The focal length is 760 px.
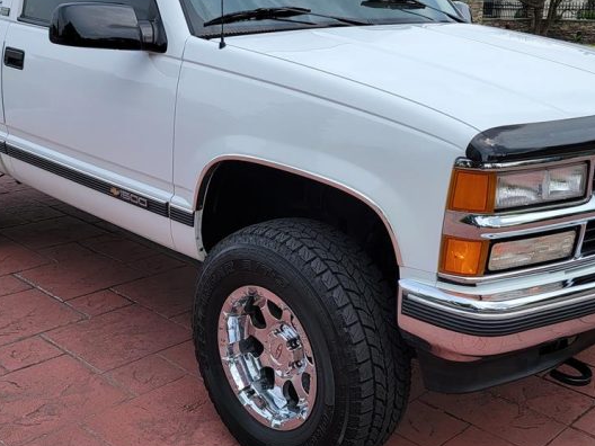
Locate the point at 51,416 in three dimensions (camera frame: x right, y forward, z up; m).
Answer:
(-0.98, 3.08, -0.76)

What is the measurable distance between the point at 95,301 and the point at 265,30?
1973 mm

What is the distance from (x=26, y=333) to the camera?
3.76 m

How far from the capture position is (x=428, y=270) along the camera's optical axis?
7.15ft

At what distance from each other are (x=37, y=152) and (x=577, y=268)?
98.9 inches

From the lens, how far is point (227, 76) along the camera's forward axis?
8.66ft

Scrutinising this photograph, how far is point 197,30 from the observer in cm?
283

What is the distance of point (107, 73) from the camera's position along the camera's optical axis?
10.2 feet

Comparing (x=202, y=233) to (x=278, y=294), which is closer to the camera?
(x=278, y=294)

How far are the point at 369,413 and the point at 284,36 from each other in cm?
139

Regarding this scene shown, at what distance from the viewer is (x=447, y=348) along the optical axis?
7.20 feet

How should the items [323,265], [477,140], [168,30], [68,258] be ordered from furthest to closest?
[68,258]
[168,30]
[323,265]
[477,140]

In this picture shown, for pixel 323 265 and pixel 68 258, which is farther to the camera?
pixel 68 258

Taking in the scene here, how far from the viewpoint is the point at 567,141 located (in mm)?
2100

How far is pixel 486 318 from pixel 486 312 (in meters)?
0.02

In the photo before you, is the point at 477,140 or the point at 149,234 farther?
the point at 149,234

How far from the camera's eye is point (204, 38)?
110 inches

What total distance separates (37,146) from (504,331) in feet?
8.03

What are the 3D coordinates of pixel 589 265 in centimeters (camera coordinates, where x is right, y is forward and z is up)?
(90, 233, -13)

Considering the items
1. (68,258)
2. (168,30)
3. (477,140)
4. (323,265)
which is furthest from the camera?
(68,258)

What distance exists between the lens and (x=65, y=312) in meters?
4.02

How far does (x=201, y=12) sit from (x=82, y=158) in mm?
921

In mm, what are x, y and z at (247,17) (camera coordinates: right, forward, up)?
(-194, 2919, 796)
